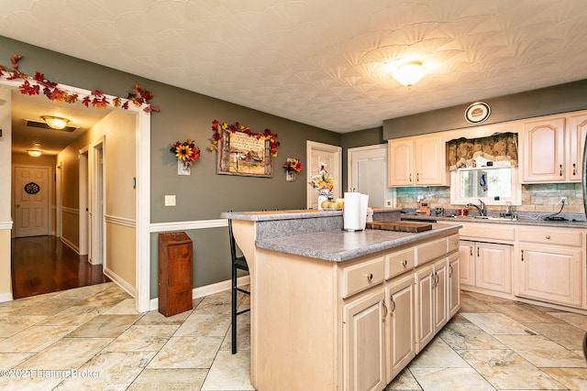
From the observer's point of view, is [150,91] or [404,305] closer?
[404,305]

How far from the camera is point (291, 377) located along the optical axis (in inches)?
61.6

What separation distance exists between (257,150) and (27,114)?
3.42m

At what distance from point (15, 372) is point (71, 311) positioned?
3.57 ft

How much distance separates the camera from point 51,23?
6.84 feet

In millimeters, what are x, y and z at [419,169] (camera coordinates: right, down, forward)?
(1873, -381, 4316)

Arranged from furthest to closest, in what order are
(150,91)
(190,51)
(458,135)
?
(458,135) → (150,91) → (190,51)

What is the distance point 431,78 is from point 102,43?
306cm

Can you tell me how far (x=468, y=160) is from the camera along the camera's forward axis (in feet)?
13.4

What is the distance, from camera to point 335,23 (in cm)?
207

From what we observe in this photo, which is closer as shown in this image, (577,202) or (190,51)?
(190,51)

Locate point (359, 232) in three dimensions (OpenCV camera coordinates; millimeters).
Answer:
(505, 279, 2209)

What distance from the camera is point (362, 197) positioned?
223cm

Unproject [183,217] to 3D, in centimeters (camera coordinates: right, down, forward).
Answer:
(-126, 25, 335)

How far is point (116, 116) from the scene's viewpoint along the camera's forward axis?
389 centimetres

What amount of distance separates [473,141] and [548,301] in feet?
6.97

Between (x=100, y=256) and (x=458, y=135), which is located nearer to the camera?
(x=458, y=135)

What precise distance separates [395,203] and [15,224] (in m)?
10.1

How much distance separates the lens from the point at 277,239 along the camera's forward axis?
1.78m

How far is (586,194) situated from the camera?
1.94ft

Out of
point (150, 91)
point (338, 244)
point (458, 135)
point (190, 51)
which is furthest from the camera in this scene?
point (458, 135)

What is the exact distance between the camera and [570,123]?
3.14m

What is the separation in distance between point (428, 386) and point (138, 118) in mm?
3406
